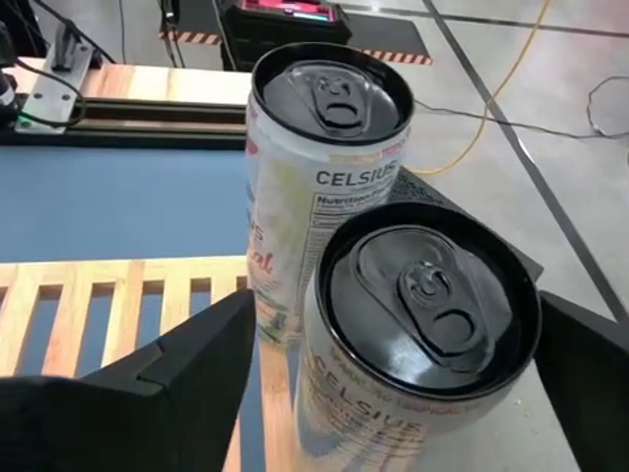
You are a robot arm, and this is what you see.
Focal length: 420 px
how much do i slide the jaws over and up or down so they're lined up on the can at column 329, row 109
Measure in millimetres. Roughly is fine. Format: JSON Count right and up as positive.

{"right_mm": -19, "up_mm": 47}

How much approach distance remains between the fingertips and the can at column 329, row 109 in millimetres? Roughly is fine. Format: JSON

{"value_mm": 45}

